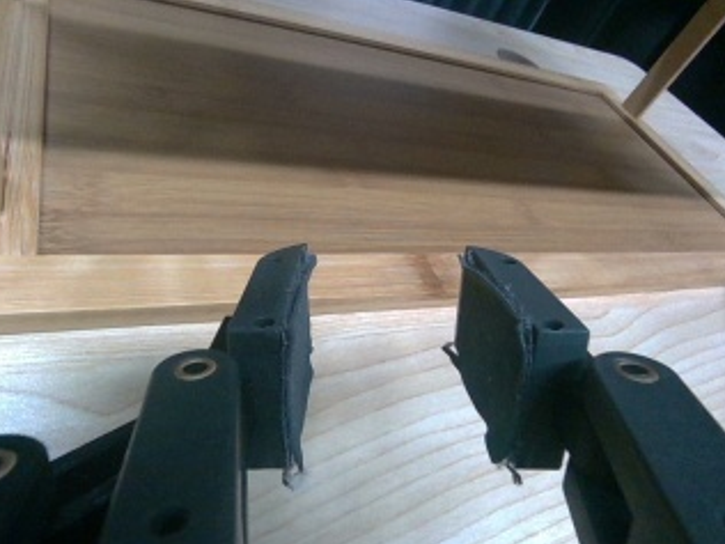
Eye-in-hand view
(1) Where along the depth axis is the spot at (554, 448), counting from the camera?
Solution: approximately 8.1 cm
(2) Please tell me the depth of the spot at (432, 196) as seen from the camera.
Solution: approximately 24.4 cm
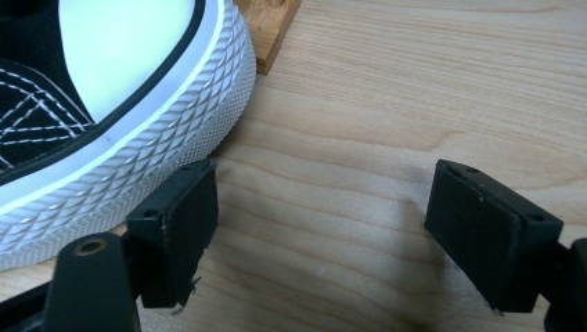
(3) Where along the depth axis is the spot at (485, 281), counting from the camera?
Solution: approximately 6.6 cm
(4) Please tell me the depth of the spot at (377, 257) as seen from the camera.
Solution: approximately 9.7 cm
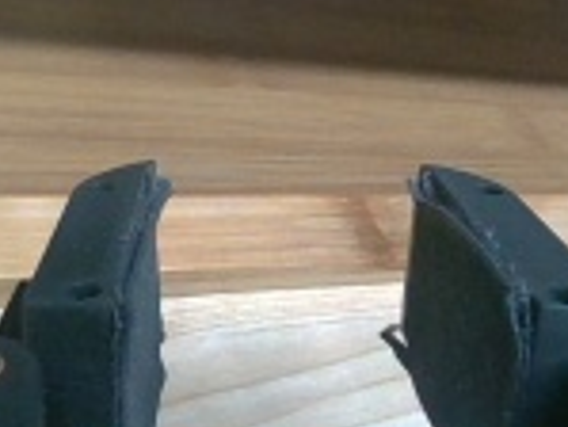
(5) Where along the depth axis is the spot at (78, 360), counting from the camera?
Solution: approximately 7.5 cm
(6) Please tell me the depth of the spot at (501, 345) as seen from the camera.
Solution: approximately 8.1 cm
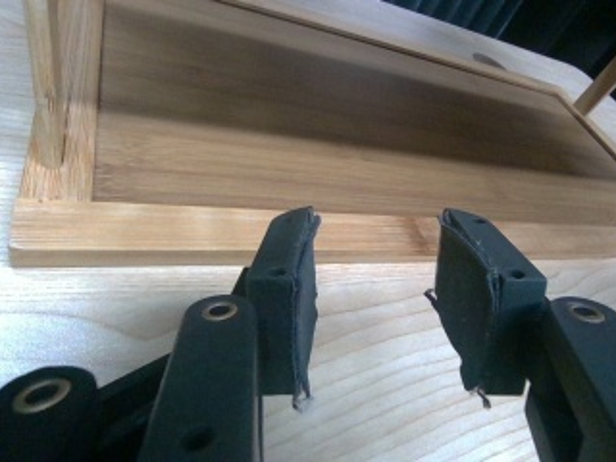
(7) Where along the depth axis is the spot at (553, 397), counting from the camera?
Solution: approximately 6.5 cm
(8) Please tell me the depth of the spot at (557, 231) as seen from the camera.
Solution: approximately 23.8 cm
